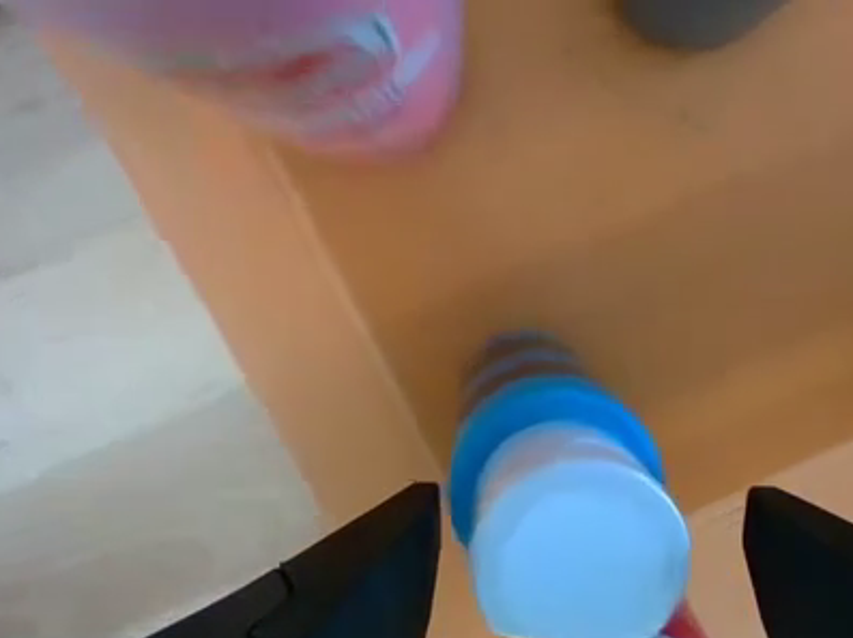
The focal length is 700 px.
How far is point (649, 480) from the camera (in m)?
0.08
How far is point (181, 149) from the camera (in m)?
0.16
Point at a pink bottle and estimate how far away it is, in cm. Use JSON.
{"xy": [331, 67], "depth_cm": 7.3}
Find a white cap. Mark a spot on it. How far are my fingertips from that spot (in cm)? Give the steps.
Where the fingertips would meet: pixel (590, 515), depth ≈ 11.0 cm
White cap: pixel (579, 546), depth ≈ 8.2 cm
Forward = object depth − fingertip depth = 8.2 − 11.0 = -2.8 cm
Right of the fingertips ≈ -0.4 cm
Down from the fingertips ≈ -0.1 cm
Straight-line distance = √(forward² + right² + down²) = √((-2.8)² + (-0.4)² + (-0.1)²) = 2.8 cm
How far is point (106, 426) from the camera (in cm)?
17.6
